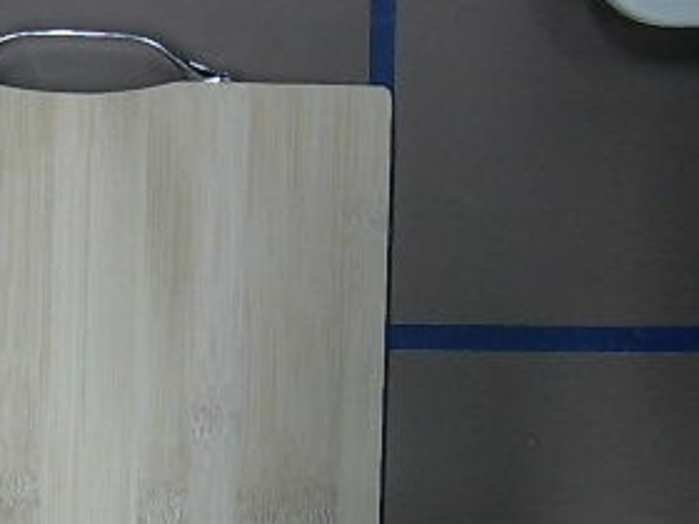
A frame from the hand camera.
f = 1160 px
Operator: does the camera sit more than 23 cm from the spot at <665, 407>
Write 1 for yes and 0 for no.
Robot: 1
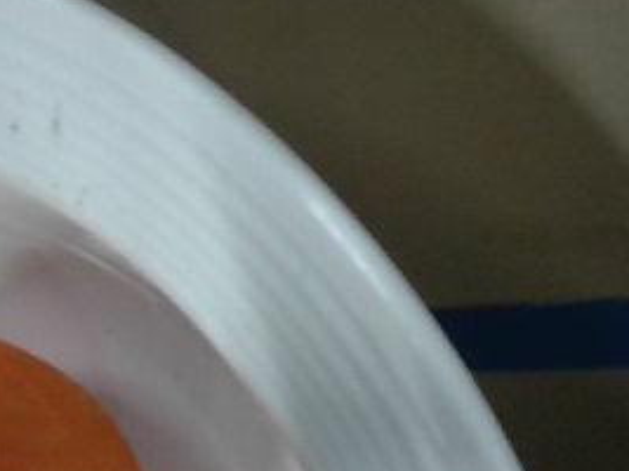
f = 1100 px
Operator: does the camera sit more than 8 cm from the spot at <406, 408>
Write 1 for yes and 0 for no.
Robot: 1
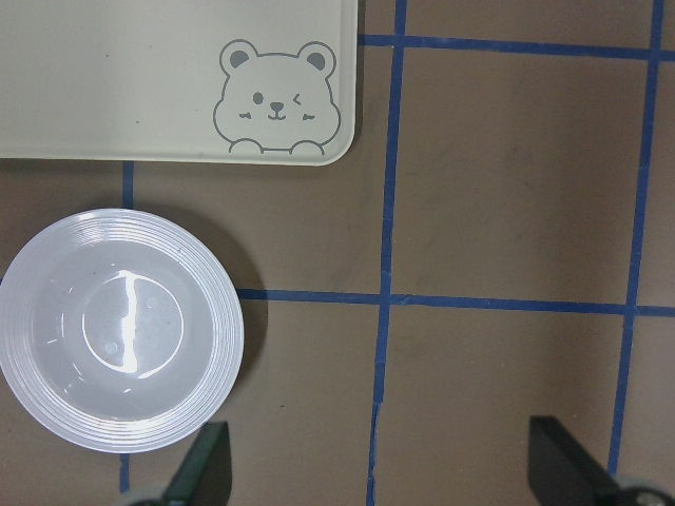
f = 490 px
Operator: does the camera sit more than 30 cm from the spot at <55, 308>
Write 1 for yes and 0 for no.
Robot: 1
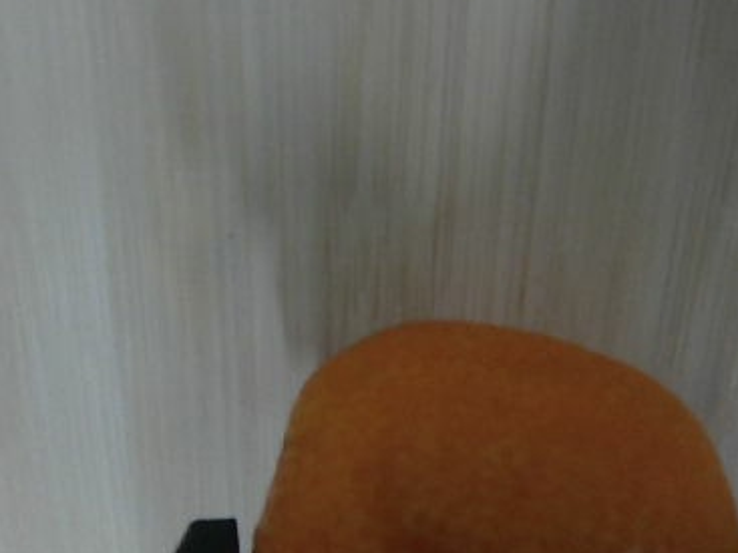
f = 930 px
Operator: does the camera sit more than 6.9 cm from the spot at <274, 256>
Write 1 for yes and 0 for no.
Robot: 1
